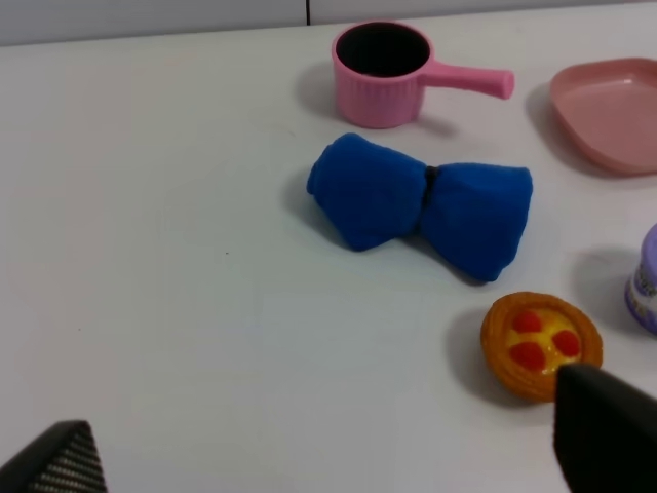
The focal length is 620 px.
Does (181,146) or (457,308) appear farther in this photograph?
(181,146)

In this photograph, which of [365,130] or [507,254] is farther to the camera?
[365,130]

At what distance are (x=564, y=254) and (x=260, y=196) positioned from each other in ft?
0.814

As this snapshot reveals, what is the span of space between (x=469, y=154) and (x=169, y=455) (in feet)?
1.152

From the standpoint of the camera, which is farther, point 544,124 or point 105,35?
point 105,35

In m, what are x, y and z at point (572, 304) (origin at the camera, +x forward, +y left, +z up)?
(0.451, -0.175, -0.044)

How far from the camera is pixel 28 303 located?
0.464 metres

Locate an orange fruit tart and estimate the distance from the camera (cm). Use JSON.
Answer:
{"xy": [541, 344], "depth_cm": 38.7}

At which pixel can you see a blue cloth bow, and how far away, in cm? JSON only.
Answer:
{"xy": [423, 203], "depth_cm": 45.8}

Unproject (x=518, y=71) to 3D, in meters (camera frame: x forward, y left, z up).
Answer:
(0.637, -0.194, 0.174)

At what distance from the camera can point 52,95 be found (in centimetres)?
63.2

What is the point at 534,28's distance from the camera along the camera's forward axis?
686 mm

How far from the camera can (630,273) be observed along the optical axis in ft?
1.533

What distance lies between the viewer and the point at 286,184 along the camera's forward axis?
0.540 metres

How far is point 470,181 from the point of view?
0.430 meters

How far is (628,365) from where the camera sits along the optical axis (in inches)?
16.49

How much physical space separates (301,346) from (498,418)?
0.137m

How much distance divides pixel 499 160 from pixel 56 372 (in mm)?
391

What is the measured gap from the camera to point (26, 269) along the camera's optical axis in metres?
0.485
